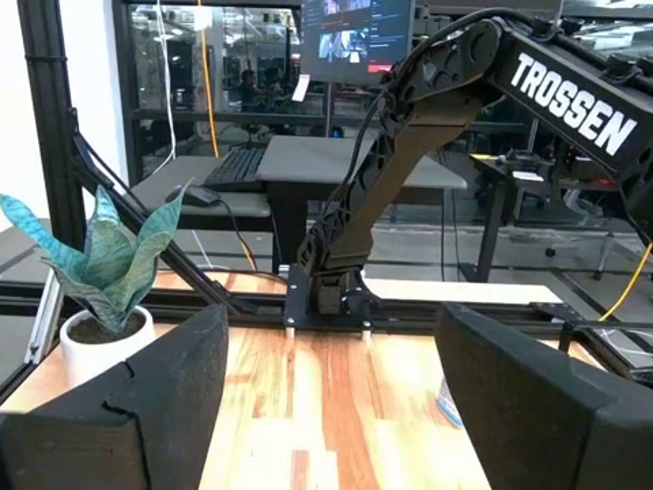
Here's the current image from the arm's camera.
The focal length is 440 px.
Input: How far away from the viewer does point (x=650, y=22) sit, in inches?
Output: Roughly 124.1 inches.
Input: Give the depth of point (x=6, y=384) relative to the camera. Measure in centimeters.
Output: Roughly 48.3 centimeters.
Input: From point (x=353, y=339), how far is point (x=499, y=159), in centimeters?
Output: Roughly 230.8 centimeters.
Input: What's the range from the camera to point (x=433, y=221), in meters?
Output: Roughly 3.716 meters.
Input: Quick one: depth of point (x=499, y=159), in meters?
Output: Roughly 2.633 meters.
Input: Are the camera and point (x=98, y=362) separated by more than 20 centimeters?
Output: Yes.
